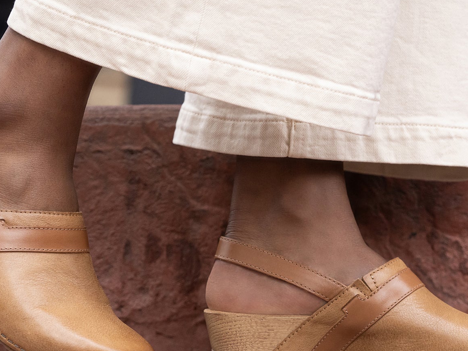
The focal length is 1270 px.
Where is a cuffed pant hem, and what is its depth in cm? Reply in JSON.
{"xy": [193, 67], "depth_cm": 87.1}
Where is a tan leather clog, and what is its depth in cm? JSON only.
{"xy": [368, 332], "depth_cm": 97.7}
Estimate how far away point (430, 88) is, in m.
1.000
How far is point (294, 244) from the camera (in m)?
0.992
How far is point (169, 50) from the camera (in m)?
0.874
